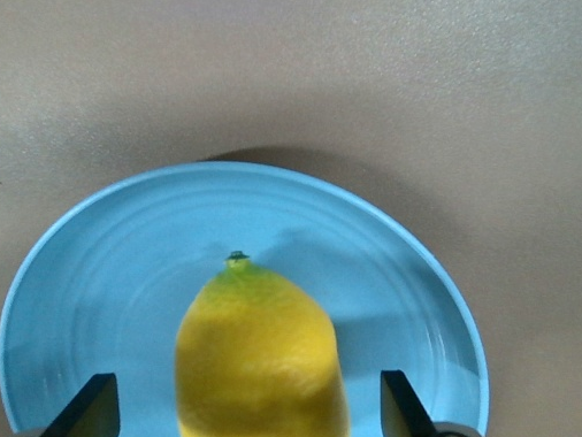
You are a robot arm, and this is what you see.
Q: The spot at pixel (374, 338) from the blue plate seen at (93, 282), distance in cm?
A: 12.0 cm
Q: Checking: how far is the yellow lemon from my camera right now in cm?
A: 13.3 cm
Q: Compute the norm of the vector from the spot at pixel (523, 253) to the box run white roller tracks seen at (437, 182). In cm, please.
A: no box run white roller tracks in this image
